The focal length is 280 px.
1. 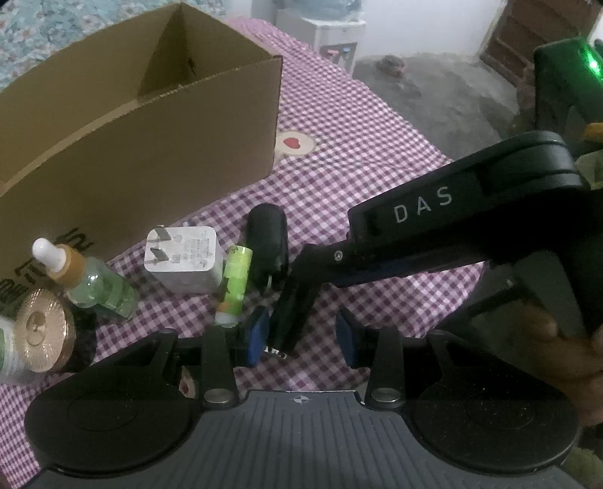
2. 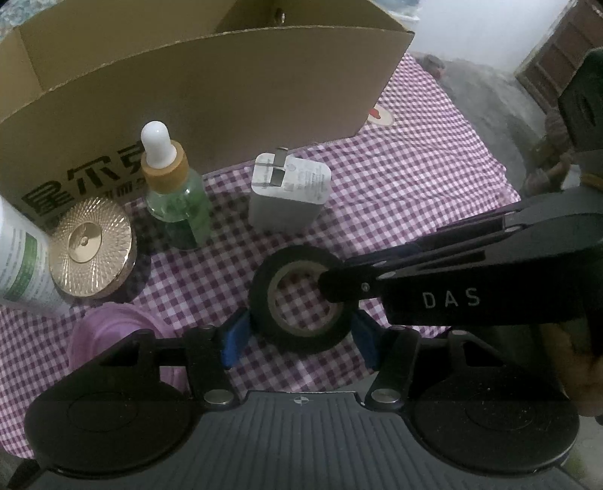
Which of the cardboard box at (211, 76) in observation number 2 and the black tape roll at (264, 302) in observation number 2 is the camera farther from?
the black tape roll
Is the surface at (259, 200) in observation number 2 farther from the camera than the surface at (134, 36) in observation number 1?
nope
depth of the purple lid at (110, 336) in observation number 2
approx. 5.2 inches
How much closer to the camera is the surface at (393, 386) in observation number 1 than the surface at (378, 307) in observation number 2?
4.7 inches
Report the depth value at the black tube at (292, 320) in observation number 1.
approx. 6.3 inches
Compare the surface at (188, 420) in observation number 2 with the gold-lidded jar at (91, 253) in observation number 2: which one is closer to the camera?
the surface at (188, 420) in observation number 2
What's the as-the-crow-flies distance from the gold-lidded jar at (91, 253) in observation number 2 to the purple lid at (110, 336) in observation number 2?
approx. 2.1 inches
